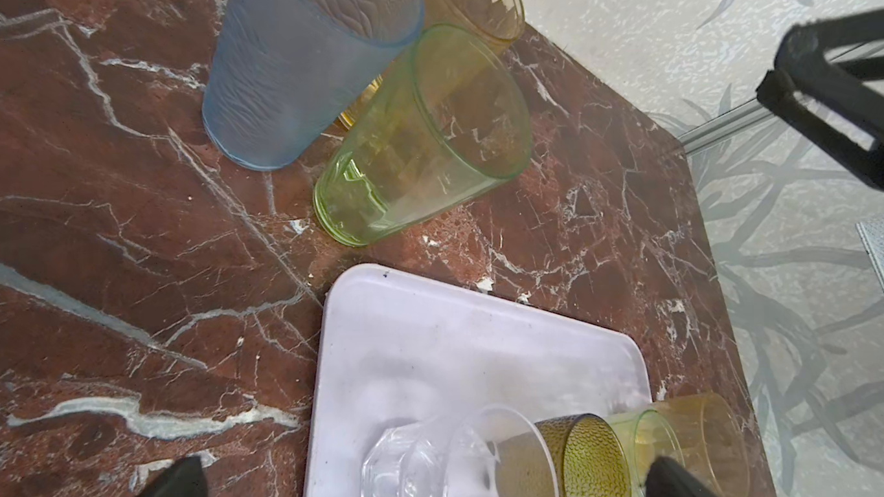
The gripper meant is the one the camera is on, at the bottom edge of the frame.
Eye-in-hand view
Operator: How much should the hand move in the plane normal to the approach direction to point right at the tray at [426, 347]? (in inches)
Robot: 0.1 inches to the left and 5.0 inches down
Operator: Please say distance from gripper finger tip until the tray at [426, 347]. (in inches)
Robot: roughly 9.1 inches
